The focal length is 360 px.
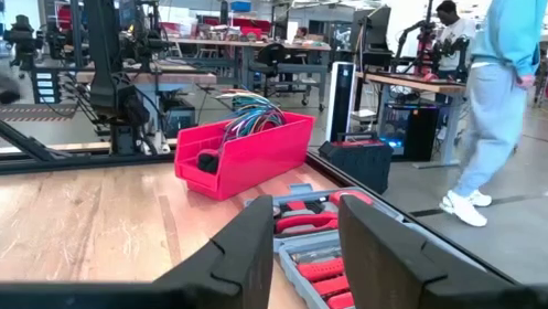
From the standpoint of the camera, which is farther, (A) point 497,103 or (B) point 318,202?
(A) point 497,103

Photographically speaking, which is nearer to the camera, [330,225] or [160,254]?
[160,254]

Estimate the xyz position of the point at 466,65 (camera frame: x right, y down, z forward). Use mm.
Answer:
(1657, -763, 3067)

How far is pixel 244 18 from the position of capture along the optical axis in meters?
4.48

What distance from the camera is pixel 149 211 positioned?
521 millimetres

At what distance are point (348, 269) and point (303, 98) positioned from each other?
4642 millimetres

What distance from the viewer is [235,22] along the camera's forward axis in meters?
4.47

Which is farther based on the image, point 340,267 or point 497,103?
point 497,103

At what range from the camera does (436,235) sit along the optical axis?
17.67 inches

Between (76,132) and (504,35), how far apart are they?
2.97m

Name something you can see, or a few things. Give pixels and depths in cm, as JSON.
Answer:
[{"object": "person", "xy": [502, 76], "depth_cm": 189.8}]

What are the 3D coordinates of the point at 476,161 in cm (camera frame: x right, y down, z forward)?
(119.9, 4.2, 211.7)

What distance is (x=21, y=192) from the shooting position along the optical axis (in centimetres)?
55.4

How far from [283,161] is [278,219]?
0.22 meters

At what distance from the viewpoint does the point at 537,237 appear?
206.4 centimetres

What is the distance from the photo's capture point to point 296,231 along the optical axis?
1.499 feet

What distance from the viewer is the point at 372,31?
381.7 cm

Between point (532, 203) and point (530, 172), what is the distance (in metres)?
0.77
